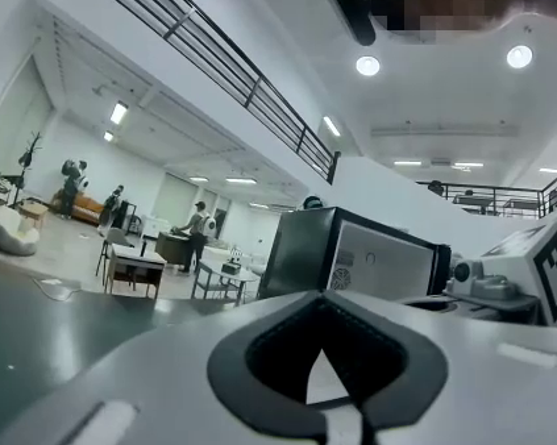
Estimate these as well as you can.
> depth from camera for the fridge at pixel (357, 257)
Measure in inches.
26.7 in or so.
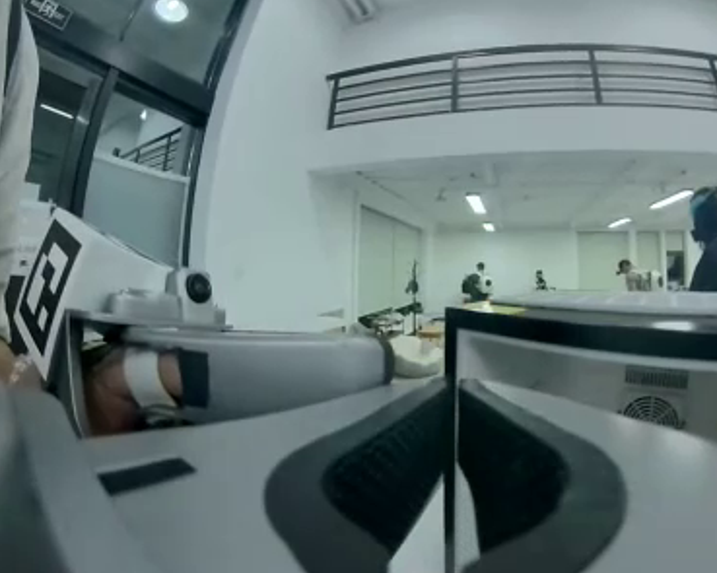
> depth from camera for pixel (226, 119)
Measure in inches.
94.3 in or so.
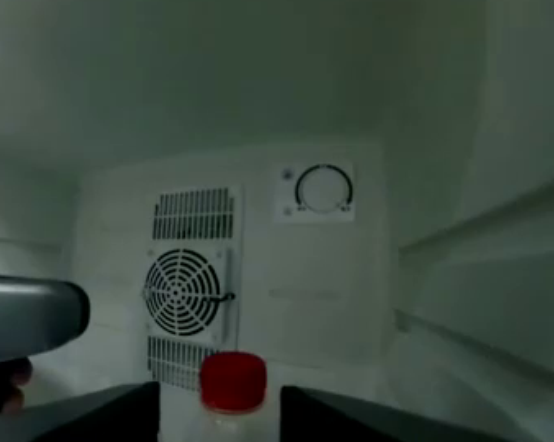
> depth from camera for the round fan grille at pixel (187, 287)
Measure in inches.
8.0 in or so.
